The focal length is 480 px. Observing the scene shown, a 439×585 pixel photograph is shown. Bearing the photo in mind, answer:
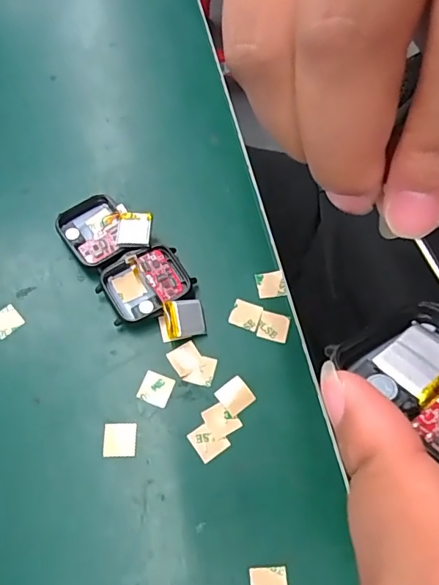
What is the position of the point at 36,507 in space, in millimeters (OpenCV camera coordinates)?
(-84, 98, 215)

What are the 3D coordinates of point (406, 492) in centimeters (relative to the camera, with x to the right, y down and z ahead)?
(3.2, 3.4, 8.5)

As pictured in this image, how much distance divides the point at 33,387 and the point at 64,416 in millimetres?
23

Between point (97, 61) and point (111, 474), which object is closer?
point (111, 474)

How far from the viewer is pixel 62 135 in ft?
1.035

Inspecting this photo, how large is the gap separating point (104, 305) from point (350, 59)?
19.4cm

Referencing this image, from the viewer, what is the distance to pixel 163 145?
314 millimetres

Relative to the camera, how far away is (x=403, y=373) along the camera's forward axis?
120mm

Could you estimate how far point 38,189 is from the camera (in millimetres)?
295

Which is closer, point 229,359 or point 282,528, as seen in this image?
point 282,528

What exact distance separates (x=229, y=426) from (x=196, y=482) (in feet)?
0.097

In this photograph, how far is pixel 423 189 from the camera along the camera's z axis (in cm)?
11.5

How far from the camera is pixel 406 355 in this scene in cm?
12.3

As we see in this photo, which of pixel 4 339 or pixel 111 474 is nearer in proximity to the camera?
pixel 111 474

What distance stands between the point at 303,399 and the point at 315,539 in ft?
0.200

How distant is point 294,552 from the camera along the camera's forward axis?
8.34 inches

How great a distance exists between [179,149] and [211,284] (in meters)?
0.101

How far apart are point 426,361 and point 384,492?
4.5cm

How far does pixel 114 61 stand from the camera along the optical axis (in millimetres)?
350

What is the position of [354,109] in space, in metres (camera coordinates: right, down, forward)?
(0.029, -0.040, 0.106)

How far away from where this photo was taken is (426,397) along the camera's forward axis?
4.53 inches

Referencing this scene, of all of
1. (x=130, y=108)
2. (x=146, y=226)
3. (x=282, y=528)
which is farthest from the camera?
(x=130, y=108)

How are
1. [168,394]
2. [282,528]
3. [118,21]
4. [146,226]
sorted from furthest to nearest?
1. [118,21]
2. [146,226]
3. [168,394]
4. [282,528]
